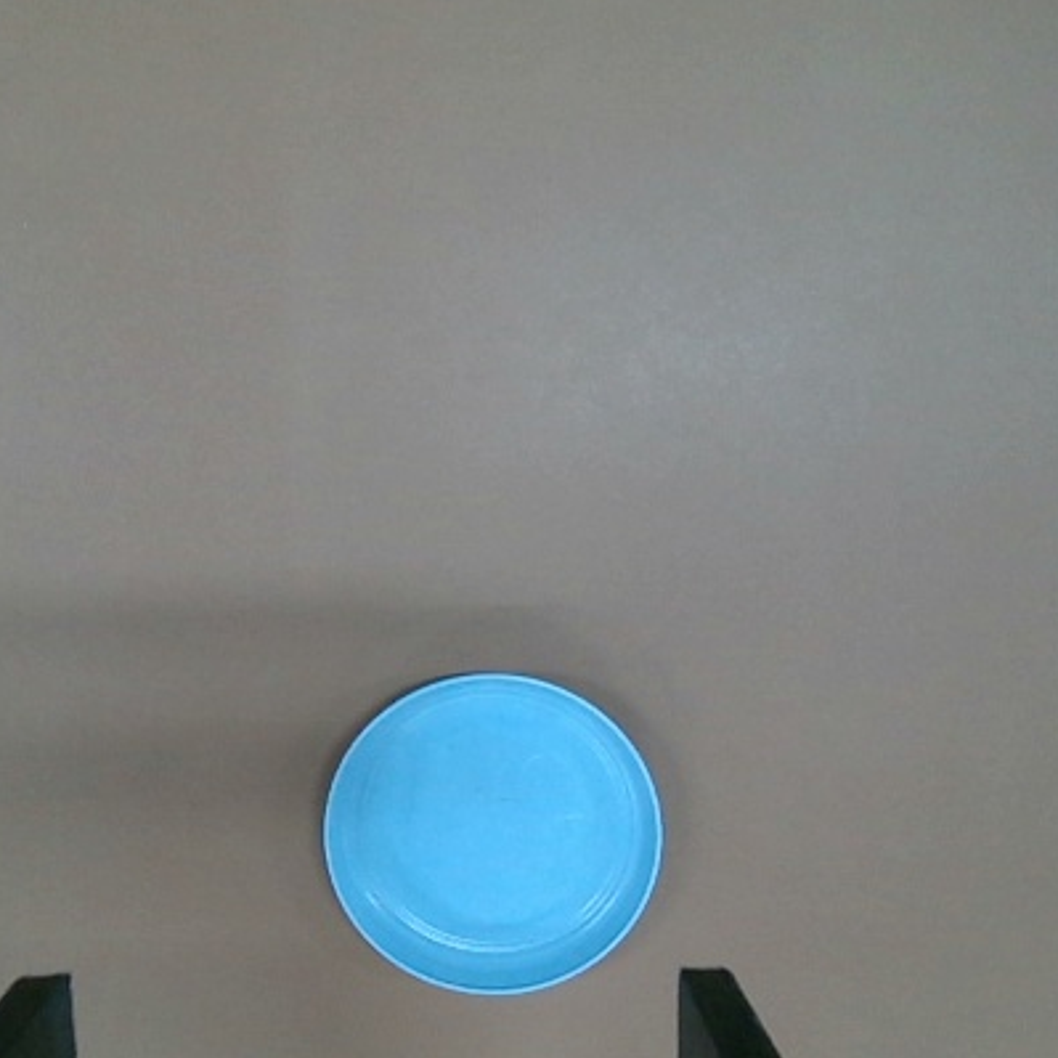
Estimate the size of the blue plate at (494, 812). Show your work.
Real span ≈ 19.8 cm
Opposite edges: (376, 718), (609, 951)
Span in pixels = √((609 - 376)² + (951 - 718)²) = 330 px
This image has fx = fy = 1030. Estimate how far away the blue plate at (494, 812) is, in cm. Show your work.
Depth = focal length × real span / span in pixels = 1030 × 19.8 / 330 = 61.8 cm
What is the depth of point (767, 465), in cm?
58.6
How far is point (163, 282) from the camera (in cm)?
58.4
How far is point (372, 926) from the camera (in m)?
0.62
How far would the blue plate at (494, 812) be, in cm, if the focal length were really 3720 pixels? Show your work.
Depth = focal length × real span / span in pixels = 3720 × 19.8 / 330 = 223.2 cm
